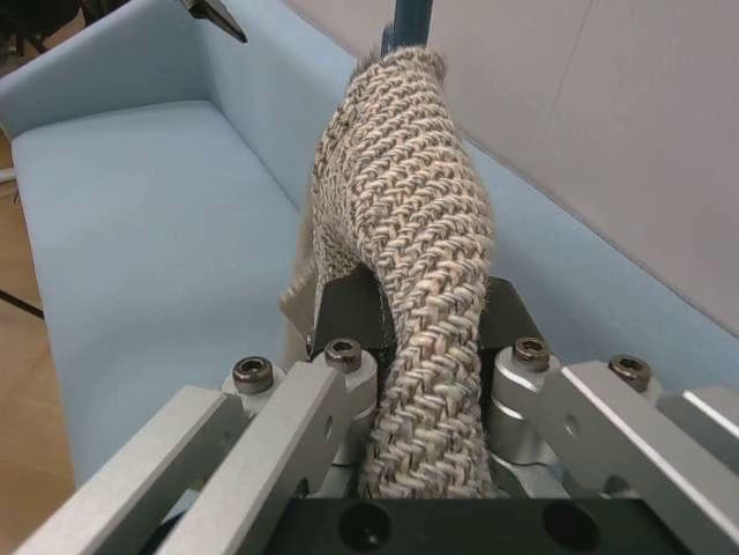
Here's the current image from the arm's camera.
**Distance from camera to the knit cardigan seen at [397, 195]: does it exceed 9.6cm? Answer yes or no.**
yes

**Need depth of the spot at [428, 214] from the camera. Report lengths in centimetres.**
~14.1cm

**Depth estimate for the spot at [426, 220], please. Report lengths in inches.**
~5.6in

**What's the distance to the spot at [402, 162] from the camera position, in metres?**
~0.149m

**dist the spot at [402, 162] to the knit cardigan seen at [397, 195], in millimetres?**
~13mm

